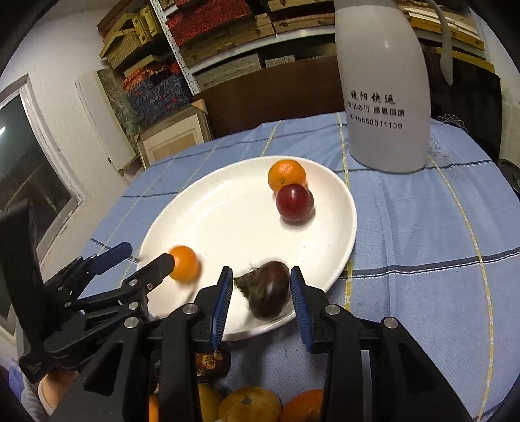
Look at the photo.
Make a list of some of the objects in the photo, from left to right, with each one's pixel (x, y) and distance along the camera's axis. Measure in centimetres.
wooden picture frame: [188, 127], 104.7 cm
white plate: [229, 216], 26.5 cm
yellow fruit: [284, 172], 22.4 cm

